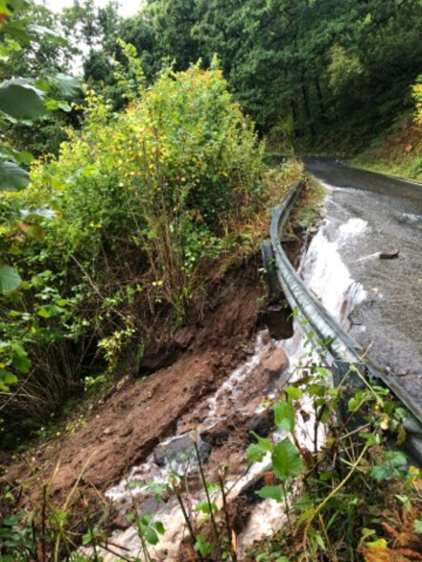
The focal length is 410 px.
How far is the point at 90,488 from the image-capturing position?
471cm

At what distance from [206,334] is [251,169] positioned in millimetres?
3994

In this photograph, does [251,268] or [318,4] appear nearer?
[251,268]

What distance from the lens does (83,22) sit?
28.5 metres

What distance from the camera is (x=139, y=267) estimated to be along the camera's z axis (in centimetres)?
738

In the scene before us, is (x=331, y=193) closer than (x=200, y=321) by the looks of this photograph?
No

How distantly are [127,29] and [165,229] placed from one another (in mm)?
26292

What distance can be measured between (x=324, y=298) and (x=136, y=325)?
3.09 metres

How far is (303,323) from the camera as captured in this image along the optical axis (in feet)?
9.76

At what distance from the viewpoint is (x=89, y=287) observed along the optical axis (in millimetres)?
6848

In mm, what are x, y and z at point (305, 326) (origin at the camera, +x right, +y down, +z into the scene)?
(755, 366, 3244)

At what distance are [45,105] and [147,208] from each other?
4.74m

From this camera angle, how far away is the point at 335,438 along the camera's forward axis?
206 cm

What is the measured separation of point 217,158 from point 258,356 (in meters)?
4.05

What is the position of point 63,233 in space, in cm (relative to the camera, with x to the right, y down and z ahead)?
(-245, -79, 677)

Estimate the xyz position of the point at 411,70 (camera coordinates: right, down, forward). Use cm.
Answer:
(1022, -1072, 2072)

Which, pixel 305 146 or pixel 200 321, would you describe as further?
pixel 305 146

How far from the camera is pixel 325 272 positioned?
6.29 metres

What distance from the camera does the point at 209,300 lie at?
6.55 m

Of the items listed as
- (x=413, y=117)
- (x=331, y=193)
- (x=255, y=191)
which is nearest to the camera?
(x=255, y=191)

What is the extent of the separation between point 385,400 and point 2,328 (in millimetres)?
2431

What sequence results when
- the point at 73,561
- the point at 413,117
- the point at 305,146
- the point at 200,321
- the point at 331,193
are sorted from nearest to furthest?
the point at 73,561, the point at 200,321, the point at 331,193, the point at 413,117, the point at 305,146

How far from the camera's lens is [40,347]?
6.73 metres
